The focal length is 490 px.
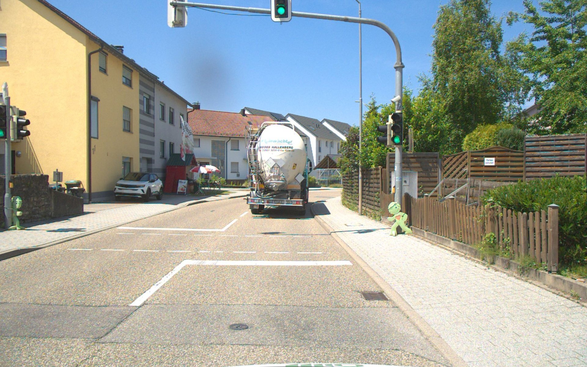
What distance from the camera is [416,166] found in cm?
1703

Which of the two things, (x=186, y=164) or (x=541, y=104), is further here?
(x=186, y=164)

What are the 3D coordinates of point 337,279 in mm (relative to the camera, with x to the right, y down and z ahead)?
(617, 1494, 7846)

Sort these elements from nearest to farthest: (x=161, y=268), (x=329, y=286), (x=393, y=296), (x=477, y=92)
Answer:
(x=393, y=296)
(x=329, y=286)
(x=161, y=268)
(x=477, y=92)

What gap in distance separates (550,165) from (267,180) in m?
10.3

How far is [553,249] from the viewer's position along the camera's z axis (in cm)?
640

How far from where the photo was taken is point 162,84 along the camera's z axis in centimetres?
3974

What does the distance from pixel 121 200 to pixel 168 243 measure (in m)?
17.5

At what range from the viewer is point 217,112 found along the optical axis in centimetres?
6700

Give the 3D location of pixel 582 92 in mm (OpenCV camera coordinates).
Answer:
(13123, -3865, 22792)

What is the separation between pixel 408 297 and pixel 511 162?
38.7 feet

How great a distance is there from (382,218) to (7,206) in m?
11.3

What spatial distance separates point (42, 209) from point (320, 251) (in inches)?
368

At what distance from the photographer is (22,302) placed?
6.17 m

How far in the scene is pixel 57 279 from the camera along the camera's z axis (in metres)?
7.55

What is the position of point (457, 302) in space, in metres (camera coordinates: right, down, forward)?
(1.96, 1.44, 6.10)

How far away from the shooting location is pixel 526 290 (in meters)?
6.27

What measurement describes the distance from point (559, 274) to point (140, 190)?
2303 cm

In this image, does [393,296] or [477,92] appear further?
[477,92]

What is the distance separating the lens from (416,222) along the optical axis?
12.9m

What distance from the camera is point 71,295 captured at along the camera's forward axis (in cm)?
663

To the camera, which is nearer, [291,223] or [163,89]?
[291,223]

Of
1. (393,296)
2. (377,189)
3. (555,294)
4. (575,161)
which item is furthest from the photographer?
(377,189)
